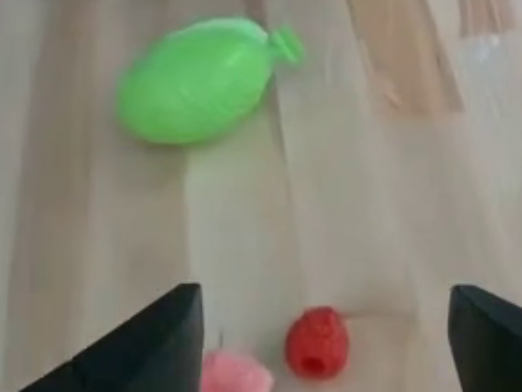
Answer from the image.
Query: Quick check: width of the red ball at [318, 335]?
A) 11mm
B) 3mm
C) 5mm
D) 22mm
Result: D)
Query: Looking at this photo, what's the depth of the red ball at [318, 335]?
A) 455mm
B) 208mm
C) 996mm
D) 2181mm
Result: B)
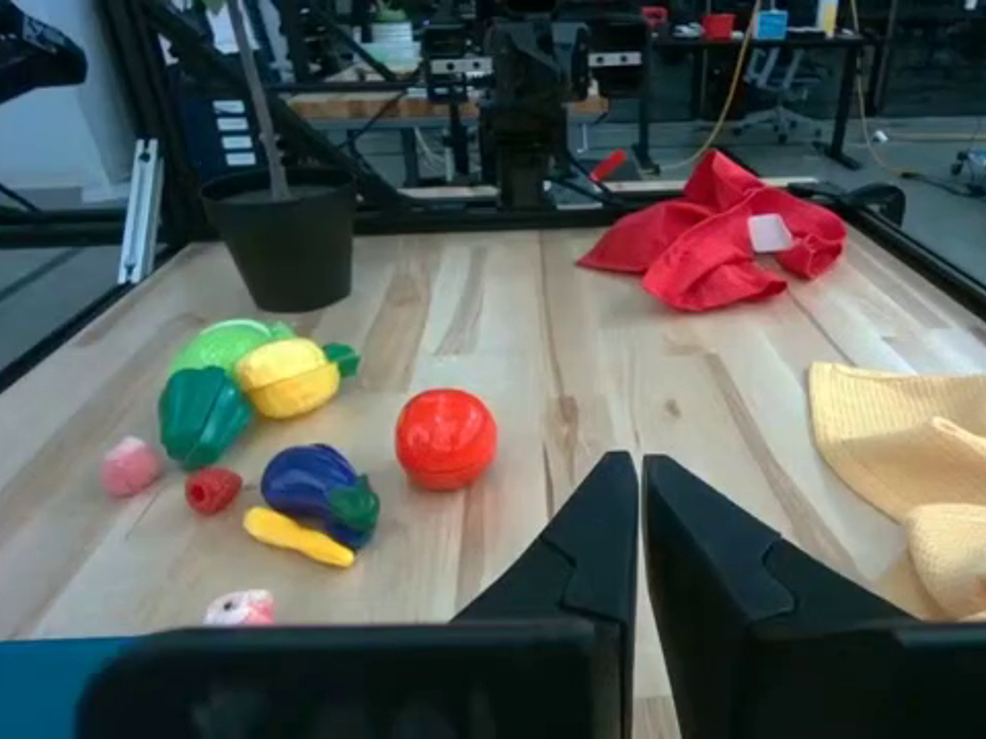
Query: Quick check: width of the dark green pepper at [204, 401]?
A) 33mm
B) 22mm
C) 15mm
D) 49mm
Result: D)
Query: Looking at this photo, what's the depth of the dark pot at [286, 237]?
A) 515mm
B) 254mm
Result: A)
